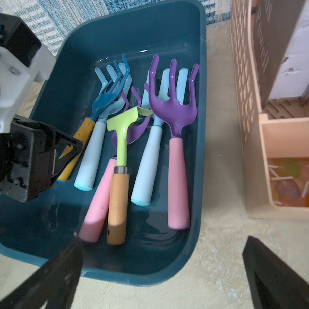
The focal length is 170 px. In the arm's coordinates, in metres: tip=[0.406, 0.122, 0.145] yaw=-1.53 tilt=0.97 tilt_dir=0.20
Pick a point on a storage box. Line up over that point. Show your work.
Storage box: at (133, 280)
Where the gripper would land: (180, 252)
Gap right in the image ≈ -0.039 m
Gap up in the image ≈ -0.018 m
Image right, in the arm's axes = (cos(yaw), sin(yaw)) = (cos(-1.53), sin(-1.53)) = (0.041, -0.999)
Image up, in the arm's axes = (-sin(yaw), cos(yaw)) = (0.999, 0.041)
Move = gap right * image right + gap up * image up = -0.039 * (0.041, -0.999) + (-0.018) * (0.999, 0.041) = (-0.020, 0.038) m
Goal = tip + move = (0.406, 0.122) + (-0.020, 0.038) = (0.386, 0.160) m
Length of the move = sqrt((-0.020)^2 + 0.038^2) = 0.043 m
Already lined up (within 0.02 m)? 0.043 >= 0.02, so no
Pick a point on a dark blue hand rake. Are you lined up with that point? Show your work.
Dark blue hand rake: at (85, 128)
Where the gripper would land: (180, 252)
Gap right in the image ≈ -0.155 m
Gap up in the image ≈ 0.167 m
Image right, in the arm's axes = (cos(yaw), sin(yaw)) = (cos(-1.53), sin(-1.53)) = (0.041, -0.999)
Image up, in the arm's axes = (-sin(yaw), cos(yaw)) = (0.999, 0.041)
Move = gap right * image right + gap up * image up = -0.155 * (0.041, -0.999) + 0.167 * (0.999, 0.041) = (0.160, 0.162) m
Goal = tip + move = (0.406, 0.122) + (0.160, 0.162) = (0.566, 0.284) m
Length of the move = sqrt(0.160^2 + 0.162^2) = 0.228 m
Lined up (within 0.02 m)? 0.228 >= 0.02, so no
